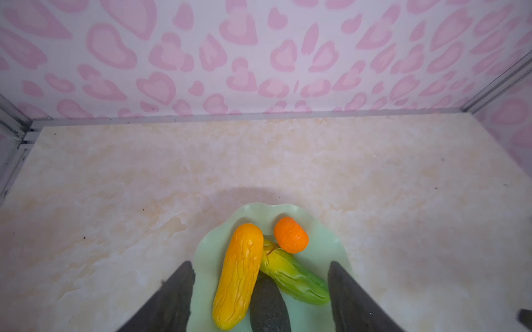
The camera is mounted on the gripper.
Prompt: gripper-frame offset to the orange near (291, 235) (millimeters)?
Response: Measured from the fingertips in the gripper frame, the orange near (291, 235) lies 45 millimeters to the right, 105 millimeters down and 124 millimeters forward.

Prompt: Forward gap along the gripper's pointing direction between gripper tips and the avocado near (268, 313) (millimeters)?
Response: In the gripper's forward direction, the gap from the tips to the avocado near (268, 313) measures 67 millimeters.

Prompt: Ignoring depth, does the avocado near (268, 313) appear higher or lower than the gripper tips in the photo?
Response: In the photo, the avocado near (268, 313) appears lower than the gripper tips.

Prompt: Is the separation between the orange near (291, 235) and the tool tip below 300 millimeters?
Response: yes

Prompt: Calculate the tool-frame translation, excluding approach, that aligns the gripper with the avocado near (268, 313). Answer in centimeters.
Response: The sideways and vertical offset from the gripper's axis to the avocado near (268, 313) is 1.3 centimeters to the right and 16.7 centimeters down.

